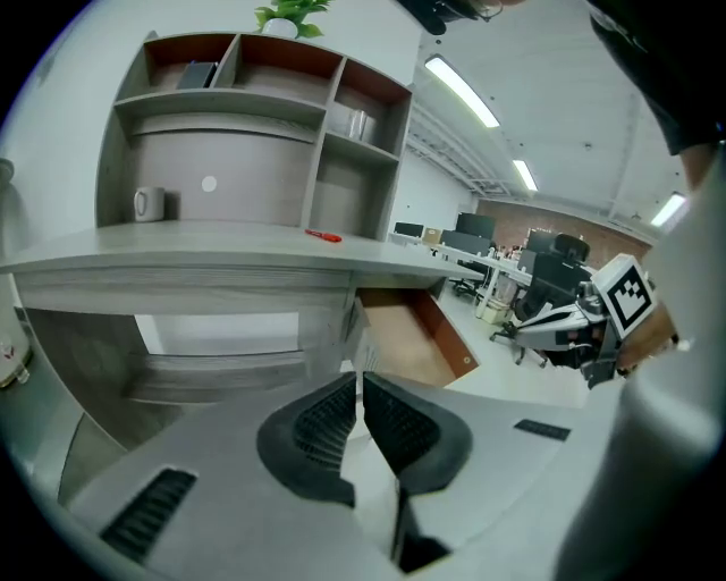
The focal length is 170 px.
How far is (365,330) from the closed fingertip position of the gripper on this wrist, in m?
0.109

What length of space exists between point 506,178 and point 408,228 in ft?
9.851

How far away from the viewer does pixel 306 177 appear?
472 mm

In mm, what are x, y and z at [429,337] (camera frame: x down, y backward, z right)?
(98, -328, 134)

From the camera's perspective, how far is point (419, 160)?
3.236m

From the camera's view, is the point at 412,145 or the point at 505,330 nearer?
the point at 505,330

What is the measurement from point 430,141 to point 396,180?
12.397 ft

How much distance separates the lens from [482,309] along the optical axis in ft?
6.701

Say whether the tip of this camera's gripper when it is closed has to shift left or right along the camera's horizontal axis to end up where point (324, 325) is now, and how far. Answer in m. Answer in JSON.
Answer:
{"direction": "left", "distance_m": 0.065}

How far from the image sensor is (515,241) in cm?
364.5

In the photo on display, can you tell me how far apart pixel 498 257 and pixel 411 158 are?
289.0cm

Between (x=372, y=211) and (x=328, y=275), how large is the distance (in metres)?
0.477

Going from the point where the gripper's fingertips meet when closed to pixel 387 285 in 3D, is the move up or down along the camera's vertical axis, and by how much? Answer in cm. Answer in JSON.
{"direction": "up", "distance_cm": 6.1}

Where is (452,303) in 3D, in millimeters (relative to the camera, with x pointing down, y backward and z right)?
(218, -2466, 1374)

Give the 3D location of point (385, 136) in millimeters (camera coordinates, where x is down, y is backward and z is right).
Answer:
(-565, -501, 80)

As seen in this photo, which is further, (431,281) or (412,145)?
(412,145)

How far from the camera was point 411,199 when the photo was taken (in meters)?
3.576

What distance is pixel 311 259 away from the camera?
14.7 centimetres

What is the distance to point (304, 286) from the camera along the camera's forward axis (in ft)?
0.649

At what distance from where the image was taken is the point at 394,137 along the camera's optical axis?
1.533ft

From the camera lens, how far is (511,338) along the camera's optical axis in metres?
1.480

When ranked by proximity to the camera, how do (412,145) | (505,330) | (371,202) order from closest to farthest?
(371,202) < (505,330) < (412,145)

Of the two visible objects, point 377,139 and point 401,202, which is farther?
point 401,202

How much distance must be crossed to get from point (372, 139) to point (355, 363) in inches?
28.09

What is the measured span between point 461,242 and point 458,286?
1.289m

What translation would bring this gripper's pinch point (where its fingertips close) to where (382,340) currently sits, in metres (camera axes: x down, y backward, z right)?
(0.034, -0.171, 0.025)

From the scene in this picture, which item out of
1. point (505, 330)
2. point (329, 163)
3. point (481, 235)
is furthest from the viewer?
point (481, 235)
